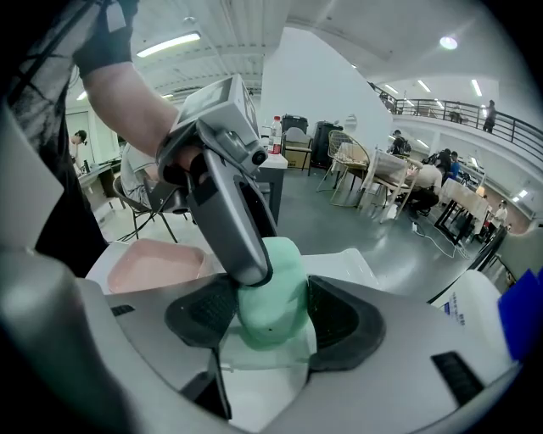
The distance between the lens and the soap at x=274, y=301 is 7.9 centimeters.
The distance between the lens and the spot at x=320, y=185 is 186.3 centimeters.
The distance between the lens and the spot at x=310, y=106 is 235.2 centimeters.
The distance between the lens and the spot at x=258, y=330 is 7.7 centimeters.
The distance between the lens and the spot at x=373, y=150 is 98.1 centimeters.
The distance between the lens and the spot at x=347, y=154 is 134.6 centimeters.
